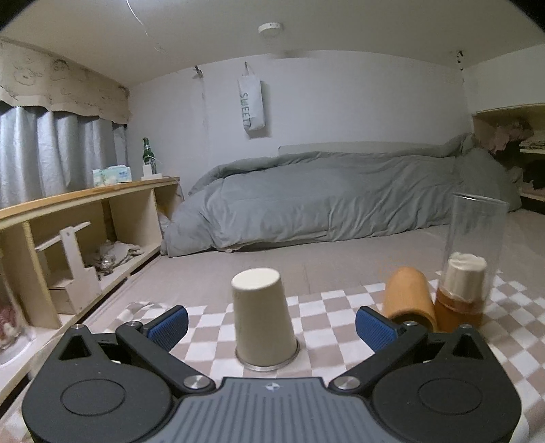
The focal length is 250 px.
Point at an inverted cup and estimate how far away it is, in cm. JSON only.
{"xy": [264, 315], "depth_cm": 27.4}
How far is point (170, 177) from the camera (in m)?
1.303
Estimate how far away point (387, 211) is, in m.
0.988
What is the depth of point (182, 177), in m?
1.315
